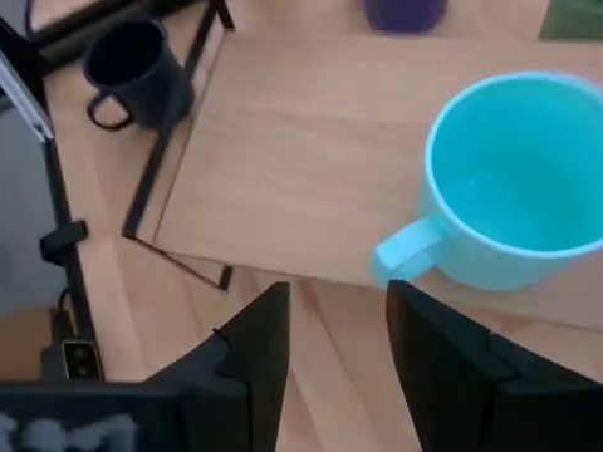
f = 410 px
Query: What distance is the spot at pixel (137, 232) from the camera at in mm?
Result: 261 millimeters.
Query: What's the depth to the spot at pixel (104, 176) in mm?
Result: 502 millimeters.
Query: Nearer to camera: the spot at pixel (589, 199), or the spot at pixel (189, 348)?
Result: The spot at pixel (589, 199).
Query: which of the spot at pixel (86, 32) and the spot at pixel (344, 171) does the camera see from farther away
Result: The spot at pixel (86, 32).
